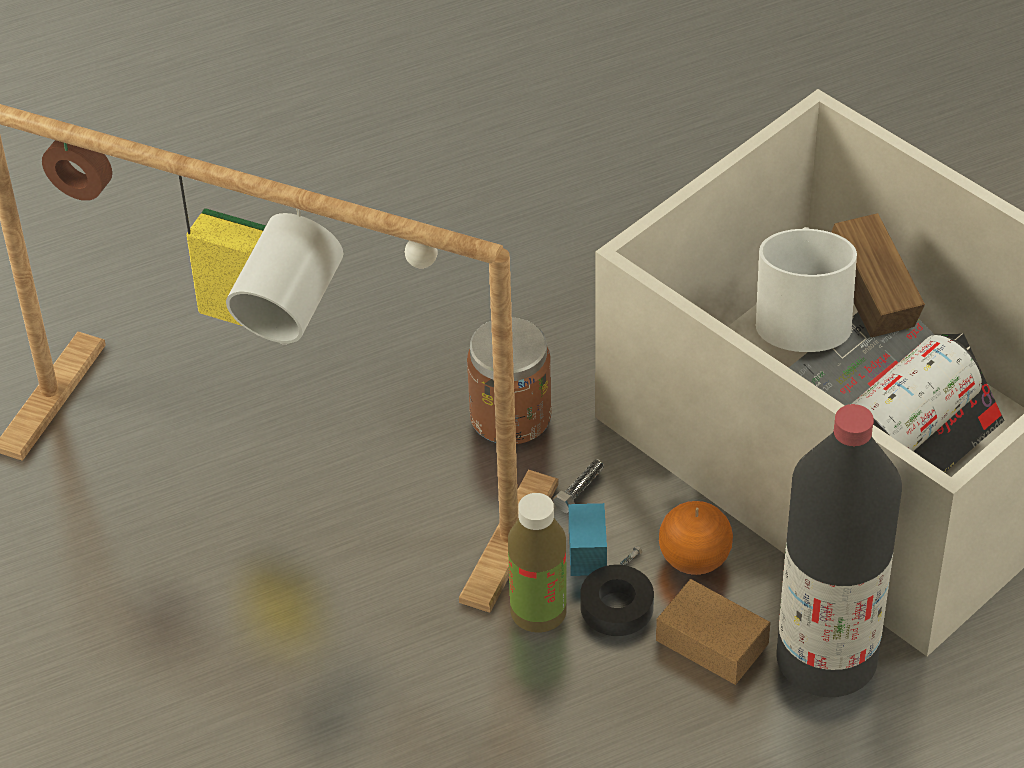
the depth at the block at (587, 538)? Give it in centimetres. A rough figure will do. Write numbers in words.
two hundred twenty-six centimetres
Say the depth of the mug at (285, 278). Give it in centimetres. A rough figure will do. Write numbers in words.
two hundred eight centimetres
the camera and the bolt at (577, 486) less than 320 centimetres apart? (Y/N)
Y
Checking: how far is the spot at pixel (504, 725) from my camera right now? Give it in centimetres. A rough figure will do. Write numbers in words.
two hundred eighteen centimetres
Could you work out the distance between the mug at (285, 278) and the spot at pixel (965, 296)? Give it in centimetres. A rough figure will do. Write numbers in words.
sixty-eight centimetres
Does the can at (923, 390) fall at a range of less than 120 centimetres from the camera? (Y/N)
N
